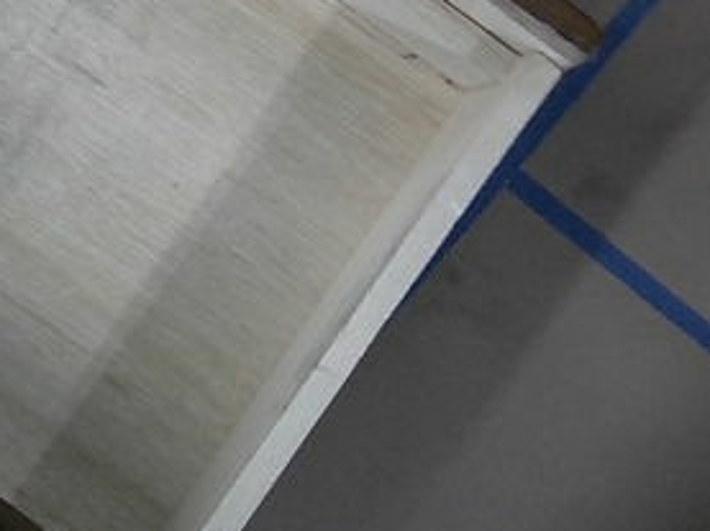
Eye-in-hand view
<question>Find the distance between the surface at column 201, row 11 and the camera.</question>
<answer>Approx. 366 millimetres.</answer>
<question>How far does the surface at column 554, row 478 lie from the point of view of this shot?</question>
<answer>Approx. 522 millimetres.</answer>
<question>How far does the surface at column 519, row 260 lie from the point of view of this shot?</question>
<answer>Approx. 504 millimetres.</answer>
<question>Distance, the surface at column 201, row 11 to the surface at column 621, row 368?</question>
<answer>Approx. 252 millimetres.</answer>
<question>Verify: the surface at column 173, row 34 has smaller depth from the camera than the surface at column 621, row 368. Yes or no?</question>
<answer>Yes.</answer>
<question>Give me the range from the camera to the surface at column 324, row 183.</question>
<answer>Approx. 375 millimetres.</answer>
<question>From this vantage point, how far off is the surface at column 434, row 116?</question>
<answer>Approx. 374 millimetres.</answer>
